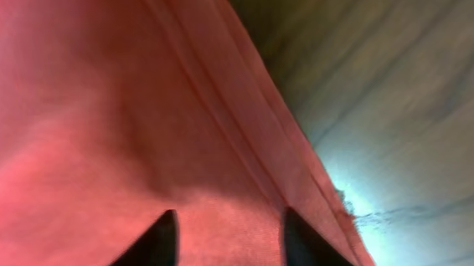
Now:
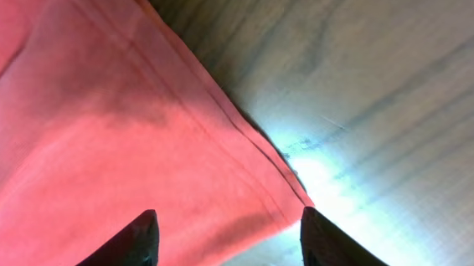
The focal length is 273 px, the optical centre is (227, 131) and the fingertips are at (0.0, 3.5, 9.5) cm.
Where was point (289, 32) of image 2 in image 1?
[420, 64]
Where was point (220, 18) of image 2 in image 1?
[327, 40]
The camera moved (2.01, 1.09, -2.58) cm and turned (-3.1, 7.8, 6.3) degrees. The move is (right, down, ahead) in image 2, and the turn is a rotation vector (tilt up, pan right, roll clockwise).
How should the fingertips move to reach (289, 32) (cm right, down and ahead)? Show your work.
Match in image 1: (420, 64)
Lens distortion: small
With the camera's turn undone = (420, 64) rotated by (3.1, -7.8, -6.3) degrees = (363, 36)
Parallax in x = 363 − 289 = 74 px
Pixels from centre = 363 − 227 = 136 px
Depth = (focal length × move right − pixels from centre × move ahead) ÷ parallax = (273 × 2.01 − 136 × (-2.58)) ÷ 74 = (548.73 − (-350.88)) ÷ 74 = 899.61 ÷ 74 = 12.2 cm
Right of the camera = (x − centre x) × depth ÷ focal length = (289 − 227) × 12.2 ÷ 273 = 2.8 cm
Down from the camera = (y − centre y) × depth ÷ focal length = (32 − 131) × 12.2 ÷ 273 = -4.4 cm
From the fingertips = (right, down, depth) − fingertips = (2.8, -4.4, 12.2) − (0.0, 3.5, 9.5) = (2.8, -7.9, 2.7) cm
Between the fingers? no
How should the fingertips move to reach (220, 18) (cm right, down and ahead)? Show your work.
Match in image 1: (327, 40)
Lens distortion: small
With the camera's turn undone = (327, 40) rotated by (3.1, -7.8, -6.3) degrees = (277, 19)
Parallax in x = 277 − 220 = 57 px
Pixels from centre = 277 − 227 = 50 px
Depth = (focal length × move right − pixels from centre × move ahead) ÷ parallax = (273 × 2.01 − 50 × (-2.58)) ÷ 57 = (548.73 − (-129)) ÷ 57 = 677.73 ÷ 57 = 11.9 cm
Right of the camera = (x − centre x) × depth ÷ focal length = (220 − 227) × 11.9 ÷ 273 = -0.3 cm
Down from the camera = (y − centre y) × depth ÷ focal length = (18 − 131) × 11.9 ÷ 273 = -4.9 cm
From the fingertips = (right, down, depth) − fingertips = (-0.3, -4.9, 11.9) − (0.0, 3.5, 9.5) = (-0.3, -8.4, 2.4) cm
Between the fingers? no
